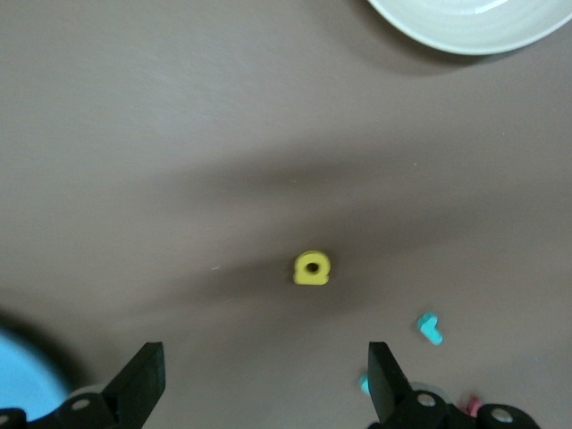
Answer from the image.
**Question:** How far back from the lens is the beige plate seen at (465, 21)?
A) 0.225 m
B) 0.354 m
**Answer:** A

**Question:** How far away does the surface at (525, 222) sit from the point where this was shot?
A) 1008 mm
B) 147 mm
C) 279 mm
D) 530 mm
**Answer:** C

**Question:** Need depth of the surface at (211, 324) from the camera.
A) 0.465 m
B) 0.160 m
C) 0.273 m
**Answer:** C

